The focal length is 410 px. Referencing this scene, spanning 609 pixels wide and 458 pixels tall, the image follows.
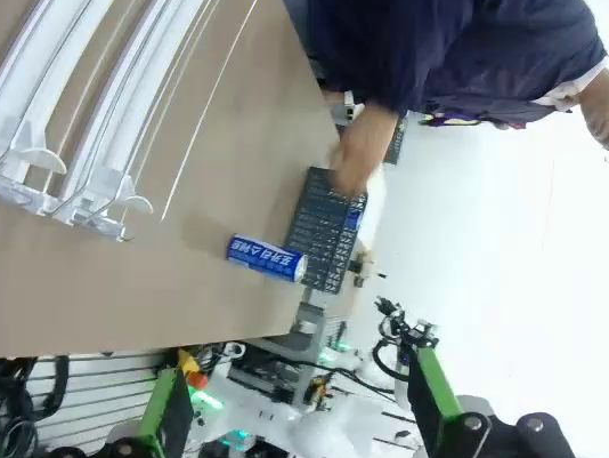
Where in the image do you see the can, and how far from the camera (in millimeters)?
(266, 258), 706 millimeters

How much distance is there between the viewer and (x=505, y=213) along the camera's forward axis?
14.135 ft

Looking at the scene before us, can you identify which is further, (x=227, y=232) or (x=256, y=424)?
(x=256, y=424)

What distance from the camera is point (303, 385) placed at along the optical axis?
2588mm

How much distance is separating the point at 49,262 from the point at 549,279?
4712 millimetres

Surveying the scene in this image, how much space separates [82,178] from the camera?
1.148ft

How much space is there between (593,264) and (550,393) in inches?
59.03

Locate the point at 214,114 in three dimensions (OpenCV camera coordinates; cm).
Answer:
(-12.3, -15.9, 55.1)

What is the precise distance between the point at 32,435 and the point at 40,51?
51.0 cm

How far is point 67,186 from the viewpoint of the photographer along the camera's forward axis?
1.099 ft

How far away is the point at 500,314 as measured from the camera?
13.303 ft

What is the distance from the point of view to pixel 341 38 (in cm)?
82.8

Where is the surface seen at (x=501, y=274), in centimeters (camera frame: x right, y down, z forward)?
(214.8, 48.3, 415.8)

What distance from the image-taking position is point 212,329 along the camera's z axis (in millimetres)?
724

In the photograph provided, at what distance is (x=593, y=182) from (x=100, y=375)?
5.180 meters

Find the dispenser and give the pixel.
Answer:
(119, 95)

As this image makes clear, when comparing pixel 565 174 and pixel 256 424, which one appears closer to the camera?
pixel 256 424

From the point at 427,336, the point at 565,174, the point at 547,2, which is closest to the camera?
the point at 547,2

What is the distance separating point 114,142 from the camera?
1.252 feet
